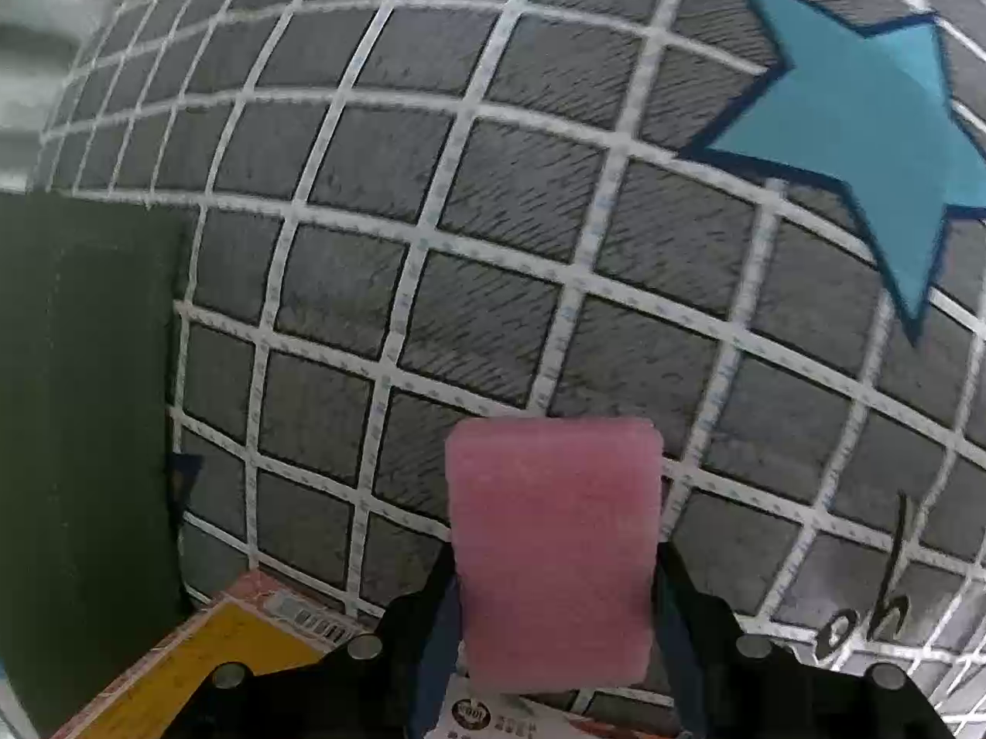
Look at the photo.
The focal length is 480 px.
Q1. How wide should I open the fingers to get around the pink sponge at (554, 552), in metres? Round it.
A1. 0.04 m

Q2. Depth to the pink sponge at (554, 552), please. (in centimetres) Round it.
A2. 10 cm

